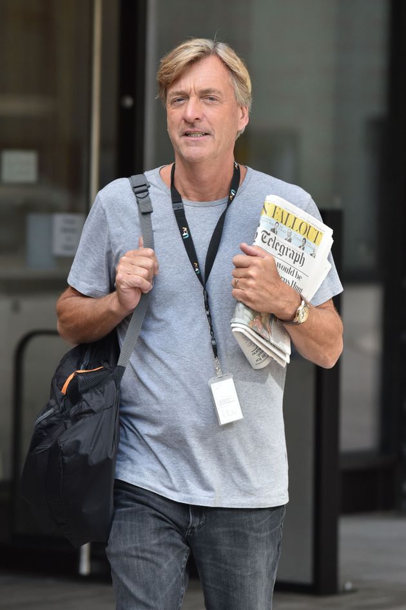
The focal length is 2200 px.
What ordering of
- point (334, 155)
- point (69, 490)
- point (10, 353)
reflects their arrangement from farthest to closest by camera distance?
point (334, 155) > point (10, 353) > point (69, 490)

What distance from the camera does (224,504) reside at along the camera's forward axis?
5403 millimetres

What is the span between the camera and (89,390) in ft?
17.8

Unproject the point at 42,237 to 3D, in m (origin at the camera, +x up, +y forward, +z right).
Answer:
(0.36, 11.86, -0.86)

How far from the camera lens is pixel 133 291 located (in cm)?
531

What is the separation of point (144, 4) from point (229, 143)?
6582 mm

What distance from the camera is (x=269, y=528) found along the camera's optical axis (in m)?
5.59

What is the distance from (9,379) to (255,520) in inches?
251

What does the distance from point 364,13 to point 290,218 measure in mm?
9504

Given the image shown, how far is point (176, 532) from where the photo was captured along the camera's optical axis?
18.0 ft

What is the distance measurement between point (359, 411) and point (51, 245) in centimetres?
370

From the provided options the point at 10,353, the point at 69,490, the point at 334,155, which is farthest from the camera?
the point at 334,155

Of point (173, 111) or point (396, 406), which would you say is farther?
point (396, 406)

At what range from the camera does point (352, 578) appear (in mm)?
11465

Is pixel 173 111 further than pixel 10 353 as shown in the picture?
No

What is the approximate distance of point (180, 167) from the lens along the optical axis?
5.68 metres

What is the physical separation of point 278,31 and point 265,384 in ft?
29.1

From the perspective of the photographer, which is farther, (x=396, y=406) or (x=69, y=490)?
(x=396, y=406)

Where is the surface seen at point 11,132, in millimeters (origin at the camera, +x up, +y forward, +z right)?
(941, 12055, -1045)

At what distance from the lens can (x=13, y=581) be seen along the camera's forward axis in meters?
11.0

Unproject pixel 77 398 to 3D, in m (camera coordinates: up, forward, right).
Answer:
(-0.23, 5.45, -0.31)

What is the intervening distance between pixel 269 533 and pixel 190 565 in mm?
5251

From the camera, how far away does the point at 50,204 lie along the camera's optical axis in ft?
39.1
